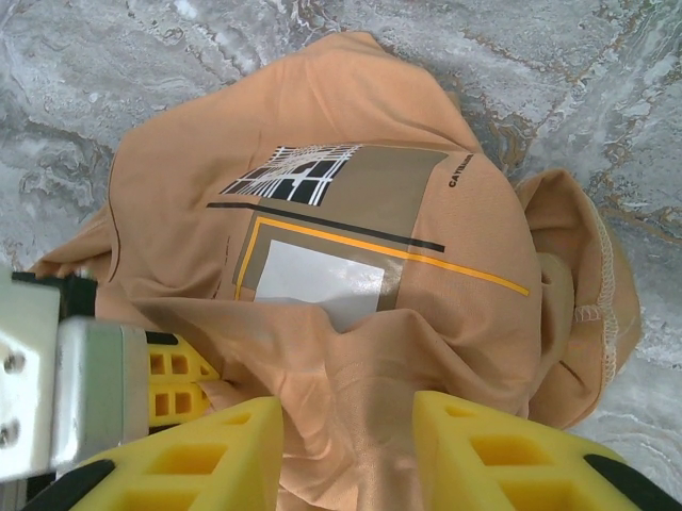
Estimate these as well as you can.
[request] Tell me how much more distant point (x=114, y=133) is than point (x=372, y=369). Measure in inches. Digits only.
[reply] 7.3
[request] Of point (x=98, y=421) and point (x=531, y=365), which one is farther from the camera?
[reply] point (x=531, y=365)
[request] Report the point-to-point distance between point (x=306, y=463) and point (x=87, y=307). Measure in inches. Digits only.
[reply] 4.5
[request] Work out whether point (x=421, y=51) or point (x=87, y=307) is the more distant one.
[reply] point (x=421, y=51)
